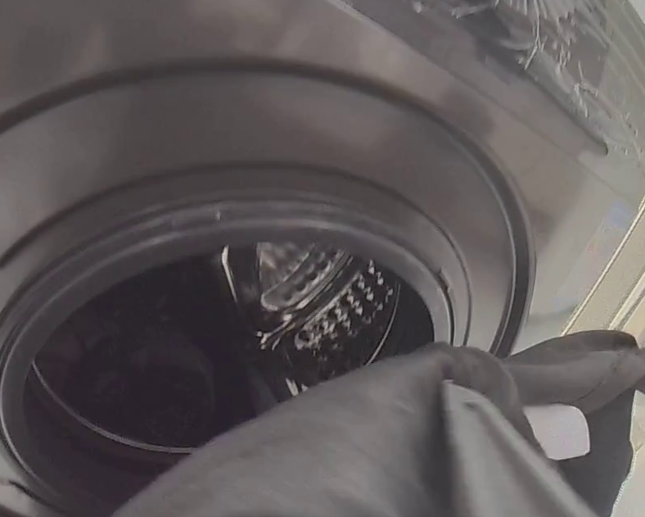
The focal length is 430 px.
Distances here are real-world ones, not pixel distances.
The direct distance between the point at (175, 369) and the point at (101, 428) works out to nine centimetres.
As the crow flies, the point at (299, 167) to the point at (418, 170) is seven centimetres.
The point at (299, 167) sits twenty centimetres from the camera.
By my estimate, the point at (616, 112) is twenty-three centimetres from the camera.
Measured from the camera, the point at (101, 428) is thirty-five centimetres away.
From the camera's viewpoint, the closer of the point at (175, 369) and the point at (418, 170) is the point at (418, 170).
